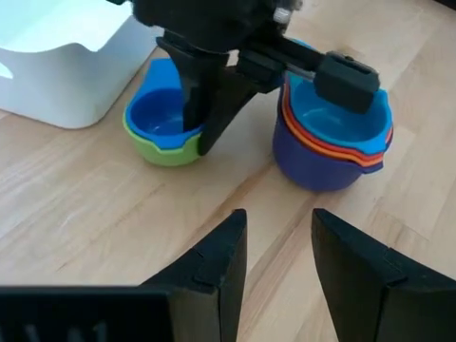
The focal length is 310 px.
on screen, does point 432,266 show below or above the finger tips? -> Point 432,266 appears below the finger tips in the photo.
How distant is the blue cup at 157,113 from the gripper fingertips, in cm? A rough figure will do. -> The blue cup at 157,113 is 18 centimeters away.
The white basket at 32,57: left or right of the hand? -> Left.
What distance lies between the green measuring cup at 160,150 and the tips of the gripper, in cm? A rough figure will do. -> 13 centimeters from the fingertips.
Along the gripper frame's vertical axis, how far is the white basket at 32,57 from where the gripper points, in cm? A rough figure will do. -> It's 6 centimeters up in the gripper's frame.
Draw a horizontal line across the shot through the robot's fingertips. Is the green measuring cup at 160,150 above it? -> Yes.
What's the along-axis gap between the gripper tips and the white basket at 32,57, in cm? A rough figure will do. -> 10 centimeters or so.
